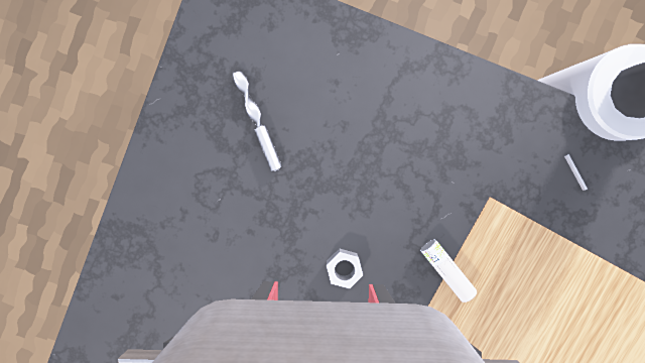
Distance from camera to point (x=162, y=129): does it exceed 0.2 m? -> yes
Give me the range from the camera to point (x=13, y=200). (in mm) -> 1324 mm
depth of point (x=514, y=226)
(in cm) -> 38.9 cm
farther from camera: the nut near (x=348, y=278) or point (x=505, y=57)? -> point (x=505, y=57)
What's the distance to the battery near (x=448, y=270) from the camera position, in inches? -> 14.7 in
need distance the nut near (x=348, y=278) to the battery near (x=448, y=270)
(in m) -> 0.098 m
